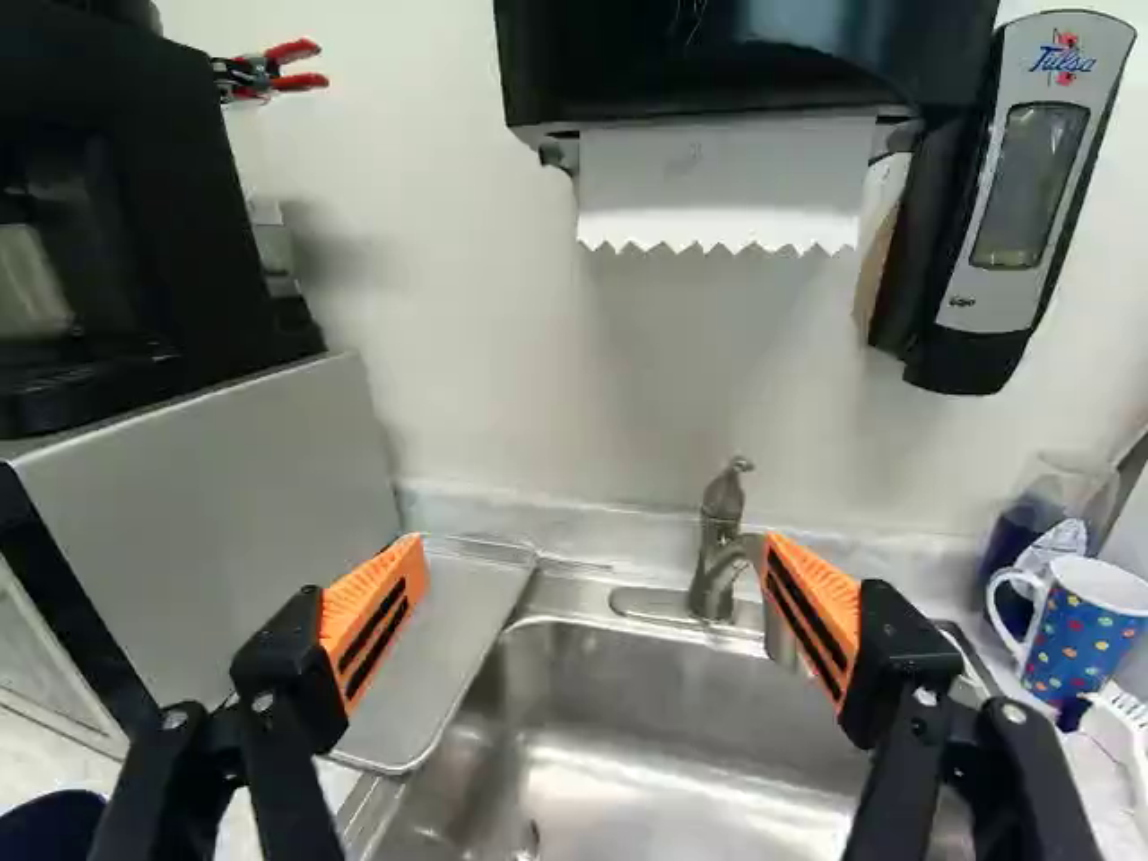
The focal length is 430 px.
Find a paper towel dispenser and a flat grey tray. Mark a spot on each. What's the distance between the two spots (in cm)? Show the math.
Paper towel dispenser: at (736, 63), depth ≈ 25.0 cm
Flat grey tray: at (442, 650), depth ≈ 52.0 cm
Offset across the image ≈ 54.4 cm
Depth offset = 52.0 - 25.0 = 27.0 cm
Straight-line distance = sqrt(offset across the image^2 + depth offset^2) = sqrt(54.4^2 + 27.0^2) = 60.7 cm
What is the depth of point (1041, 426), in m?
0.486
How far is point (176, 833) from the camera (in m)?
0.083
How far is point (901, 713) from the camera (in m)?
0.100
